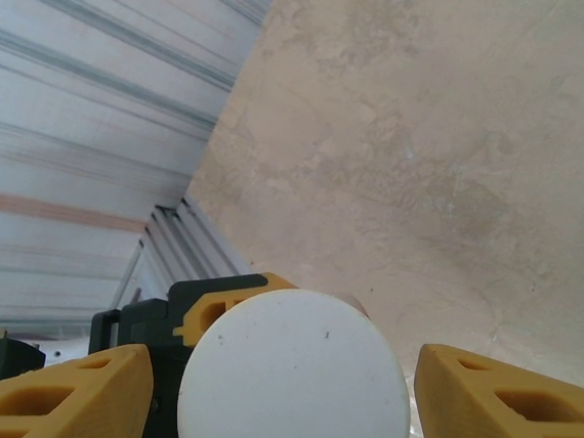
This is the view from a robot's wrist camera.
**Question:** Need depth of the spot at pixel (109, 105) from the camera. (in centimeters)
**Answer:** 58.8 cm

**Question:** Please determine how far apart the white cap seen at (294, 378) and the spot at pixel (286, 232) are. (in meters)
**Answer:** 0.393 m

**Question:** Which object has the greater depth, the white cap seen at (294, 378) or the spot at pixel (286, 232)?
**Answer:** the spot at pixel (286, 232)

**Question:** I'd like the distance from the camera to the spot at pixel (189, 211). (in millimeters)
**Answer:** 645 mm

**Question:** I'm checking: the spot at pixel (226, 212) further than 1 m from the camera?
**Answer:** no

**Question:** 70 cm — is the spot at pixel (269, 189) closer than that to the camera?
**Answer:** yes

